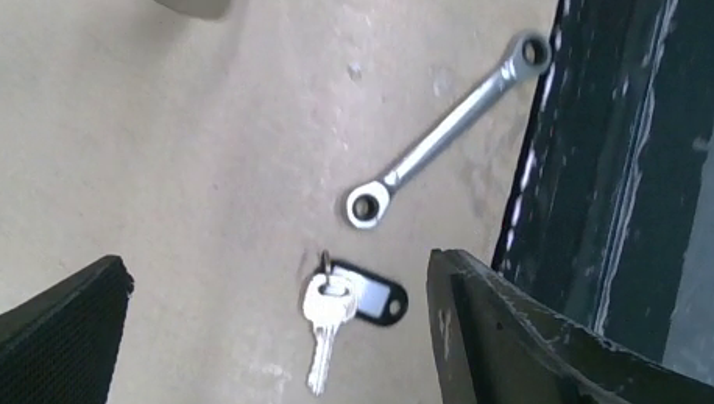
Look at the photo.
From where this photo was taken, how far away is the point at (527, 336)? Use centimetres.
Close to 10.1 centimetres.

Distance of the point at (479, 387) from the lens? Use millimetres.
109 millimetres or so.

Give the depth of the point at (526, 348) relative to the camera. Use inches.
Estimated at 3.8 inches.

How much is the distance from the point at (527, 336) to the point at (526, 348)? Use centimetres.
The distance is about 0.6 centimetres.

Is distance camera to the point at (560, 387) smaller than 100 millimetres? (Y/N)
Y

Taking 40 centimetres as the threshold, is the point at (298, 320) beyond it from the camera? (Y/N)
N

